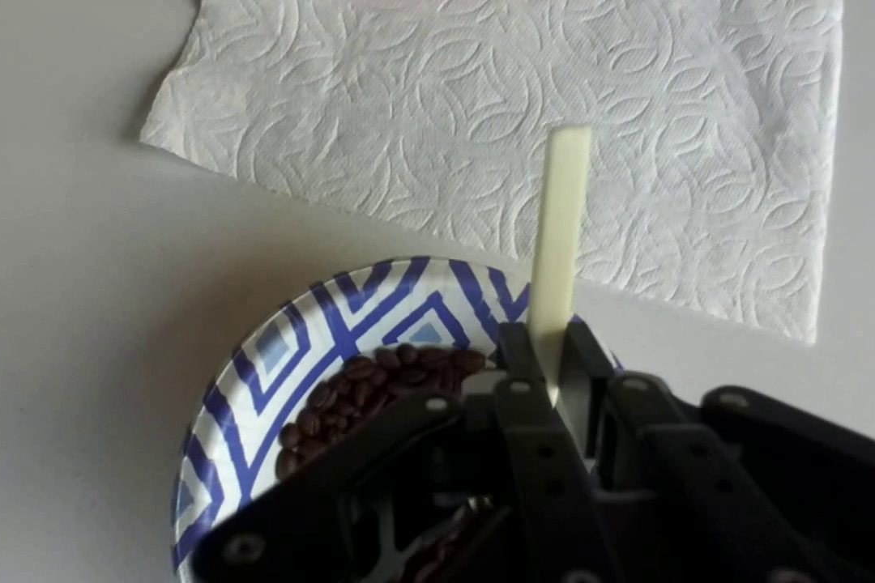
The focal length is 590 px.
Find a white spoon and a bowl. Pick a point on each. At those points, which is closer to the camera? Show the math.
White spoon: at (561, 219), depth ≈ 15.3 cm
Bowl: at (306, 348), depth ≈ 19.8 cm
Comparison: 15.3 < 19.8
Answer: white spoon
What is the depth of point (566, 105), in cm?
25.0
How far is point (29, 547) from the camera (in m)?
0.190
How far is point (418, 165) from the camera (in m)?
0.236
